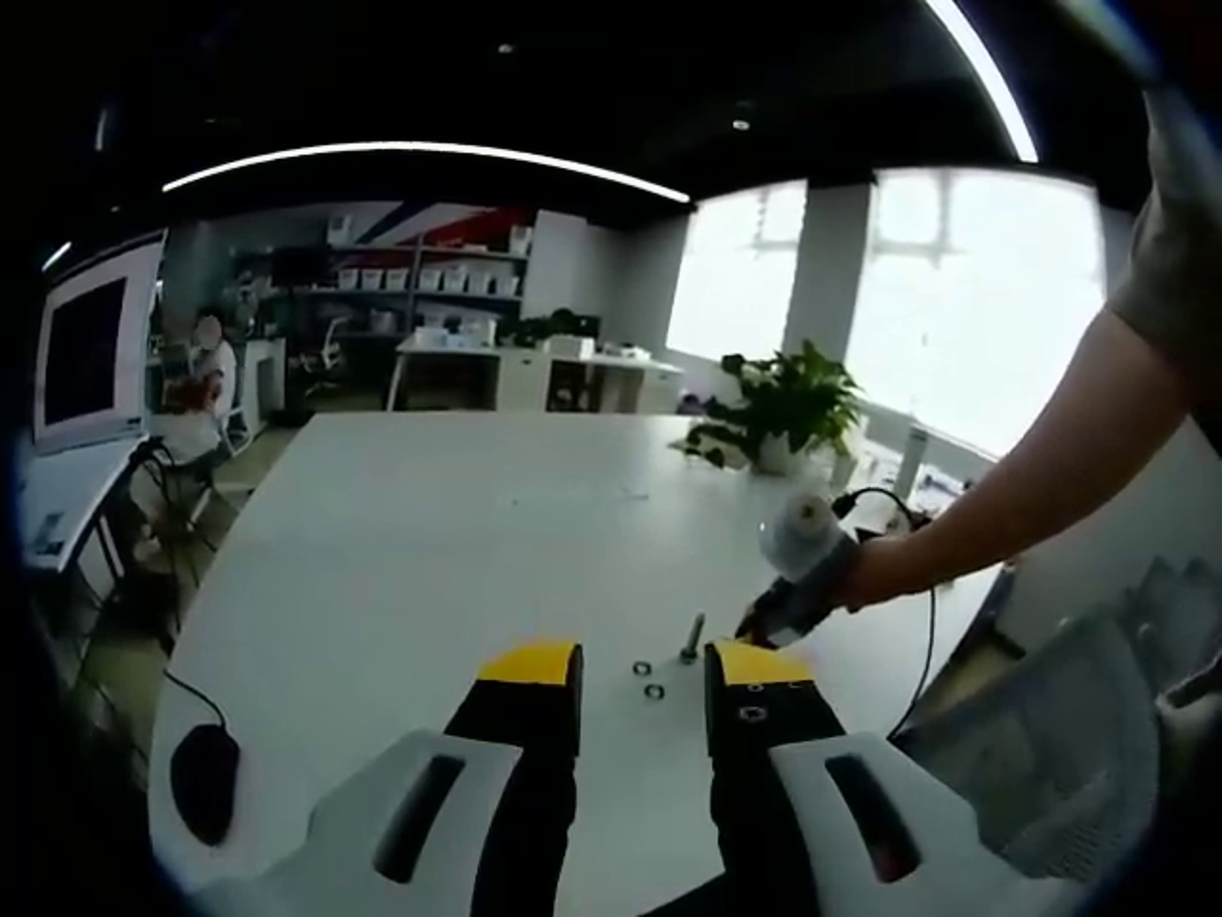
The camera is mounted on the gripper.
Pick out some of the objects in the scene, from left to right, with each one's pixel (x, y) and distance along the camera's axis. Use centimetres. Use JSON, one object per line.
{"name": "white storage bin", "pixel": [428, 277], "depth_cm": 423.5}
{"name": "white storage bin", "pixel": [453, 277], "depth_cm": 437.6}
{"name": "white storage bin", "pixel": [520, 237], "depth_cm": 454.8}
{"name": "white storage bin", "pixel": [568, 346], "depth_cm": 308.1}
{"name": "green potted plant", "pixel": [789, 407], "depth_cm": 95.5}

